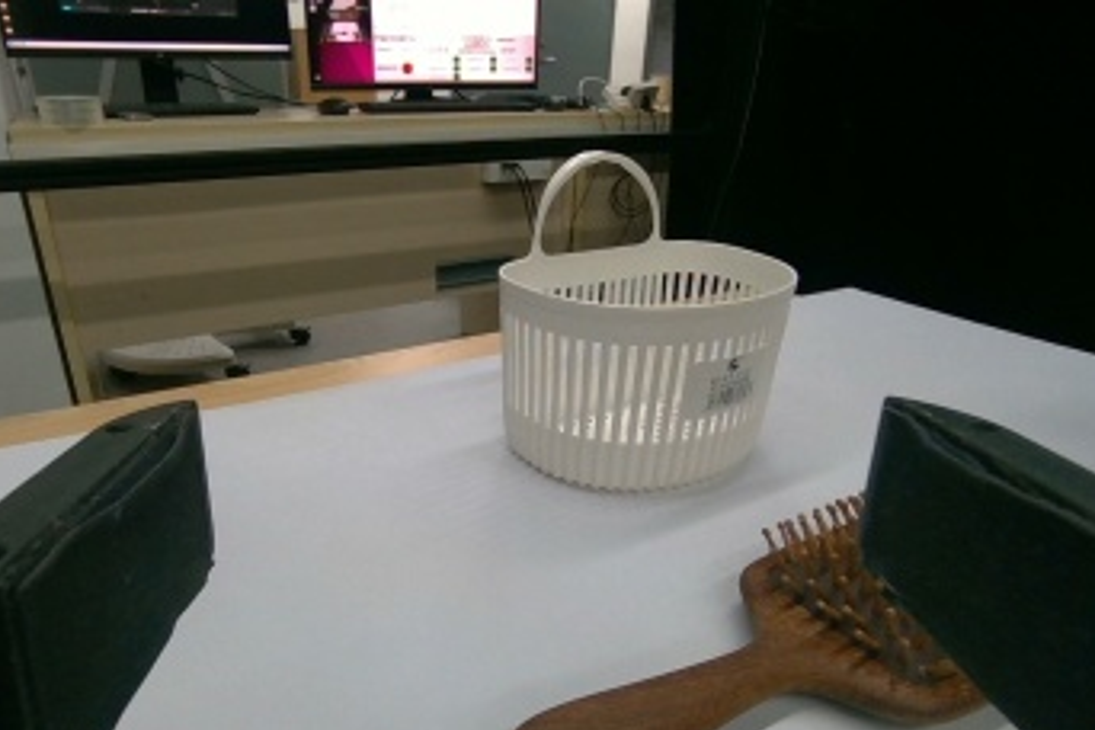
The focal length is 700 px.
Query: From where the camera stands, is the hairbrush at pixel column 840, row 648 or the basket at pixel column 645, row 324 closer?
[A] the hairbrush [B] the basket
Result: A
Query: Do you know how wide the basket at pixel column 645, row 324 is?
[A] 14cm [B] 7cm [C] 28cm
Result: A
